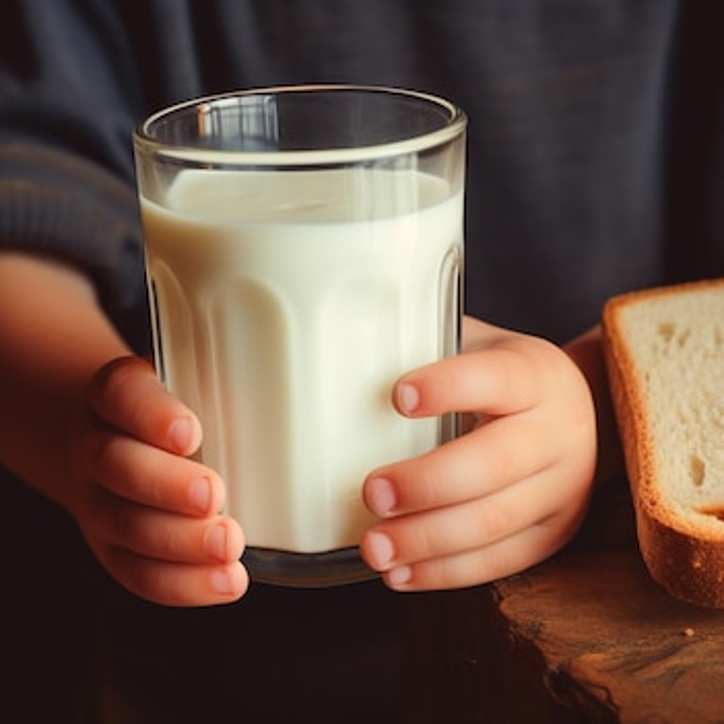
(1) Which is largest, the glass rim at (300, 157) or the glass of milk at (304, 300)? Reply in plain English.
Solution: The glass of milk, by longest dimension.
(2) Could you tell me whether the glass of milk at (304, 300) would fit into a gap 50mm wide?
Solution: No.
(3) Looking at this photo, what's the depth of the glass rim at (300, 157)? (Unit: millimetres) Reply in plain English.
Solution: Approximately 461mm.
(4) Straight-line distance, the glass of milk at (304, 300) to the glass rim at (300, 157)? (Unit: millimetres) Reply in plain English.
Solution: approx 39mm
